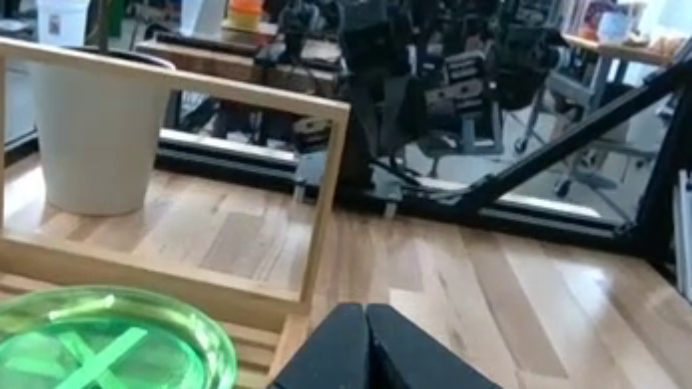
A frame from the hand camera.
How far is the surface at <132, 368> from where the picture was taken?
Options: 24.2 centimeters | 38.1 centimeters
38.1 centimeters
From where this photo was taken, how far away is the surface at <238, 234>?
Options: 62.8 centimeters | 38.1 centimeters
62.8 centimeters
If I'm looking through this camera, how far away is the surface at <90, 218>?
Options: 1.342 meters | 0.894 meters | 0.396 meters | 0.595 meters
0.595 meters
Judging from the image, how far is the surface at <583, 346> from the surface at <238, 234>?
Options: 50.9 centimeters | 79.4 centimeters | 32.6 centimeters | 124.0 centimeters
32.6 centimeters
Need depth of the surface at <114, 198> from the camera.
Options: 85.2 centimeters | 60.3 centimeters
60.3 centimeters
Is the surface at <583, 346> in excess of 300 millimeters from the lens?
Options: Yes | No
Yes
